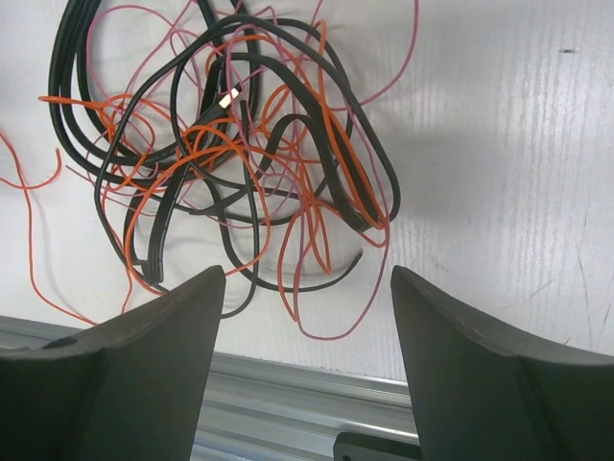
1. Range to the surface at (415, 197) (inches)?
From the lens, the surface at (415, 197) is about 7.7 inches away.
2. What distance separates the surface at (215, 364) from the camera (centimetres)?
The surface at (215, 364) has a depth from the camera of 29.6 centimetres.
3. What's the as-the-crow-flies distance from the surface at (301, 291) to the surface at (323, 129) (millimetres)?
The Euclidean distance from the surface at (301, 291) to the surface at (323, 129) measures 107 millimetres.
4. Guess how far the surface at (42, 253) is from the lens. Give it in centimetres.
Measured from the camera, the surface at (42, 253) is 32.5 centimetres away.
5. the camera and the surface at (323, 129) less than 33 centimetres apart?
Yes
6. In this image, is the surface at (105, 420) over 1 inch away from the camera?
Yes
